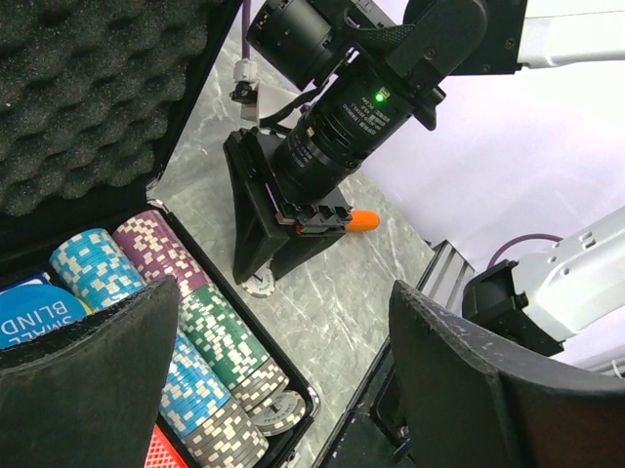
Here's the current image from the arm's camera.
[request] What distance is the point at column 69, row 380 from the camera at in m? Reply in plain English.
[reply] The range from the camera to the point at column 69, row 380 is 0.075 metres.
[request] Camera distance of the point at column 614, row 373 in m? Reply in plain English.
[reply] Relative to the camera, the point at column 614, row 373 sits at a depth of 0.614 metres.
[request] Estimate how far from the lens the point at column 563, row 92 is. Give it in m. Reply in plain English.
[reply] In this image, the depth of the point at column 563, row 92 is roughly 0.547 metres.
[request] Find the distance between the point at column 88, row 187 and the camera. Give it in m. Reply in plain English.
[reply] From where the picture was taken, the point at column 88, row 187 is about 0.274 metres away.
